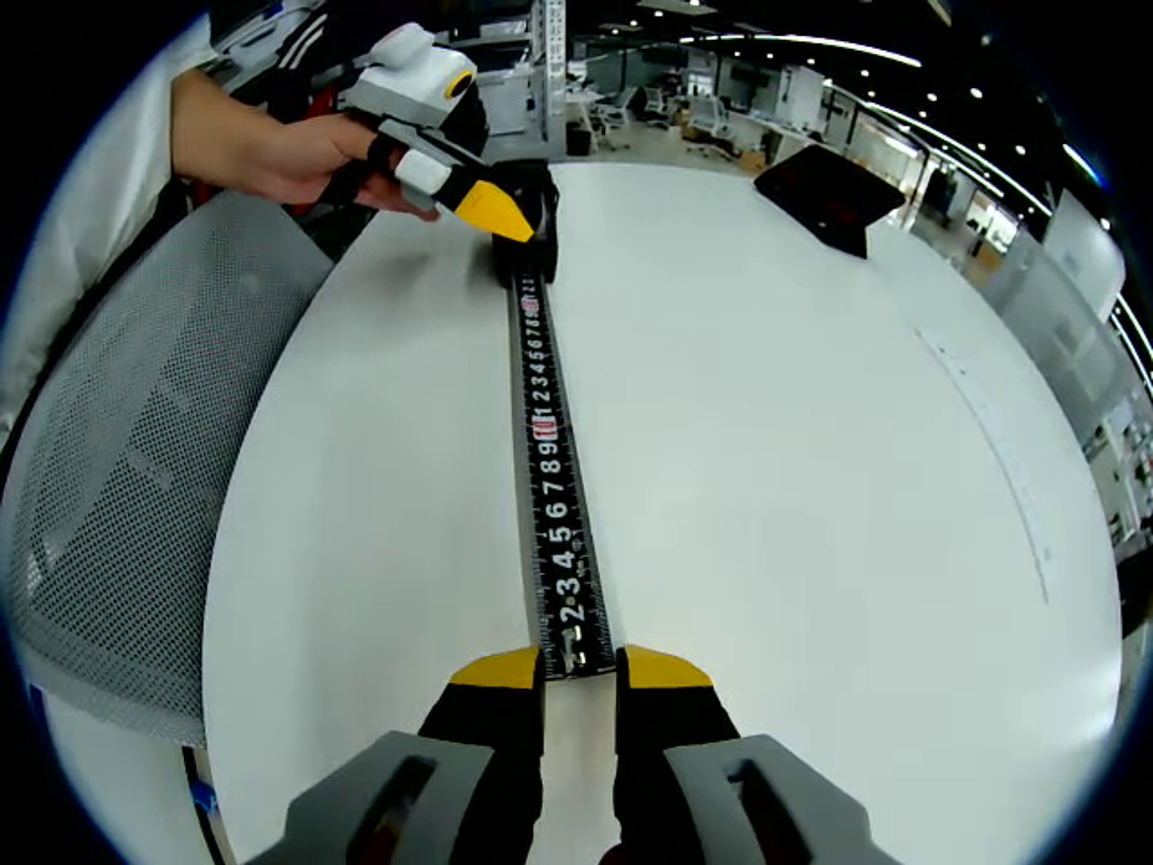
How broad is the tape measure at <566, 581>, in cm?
2.4 cm

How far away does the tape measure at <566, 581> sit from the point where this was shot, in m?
0.125 m

